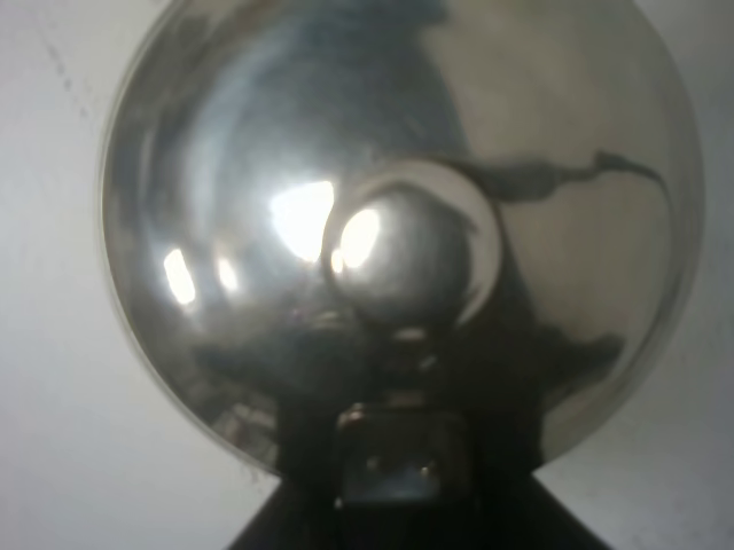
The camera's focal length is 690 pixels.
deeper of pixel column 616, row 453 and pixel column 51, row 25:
Pixel column 616, row 453
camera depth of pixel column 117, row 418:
173 millimetres
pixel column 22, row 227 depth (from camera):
164 millimetres
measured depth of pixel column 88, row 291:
168 millimetres
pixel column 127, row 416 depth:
173 millimetres
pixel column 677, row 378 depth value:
190 millimetres
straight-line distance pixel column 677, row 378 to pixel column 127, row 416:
145 millimetres
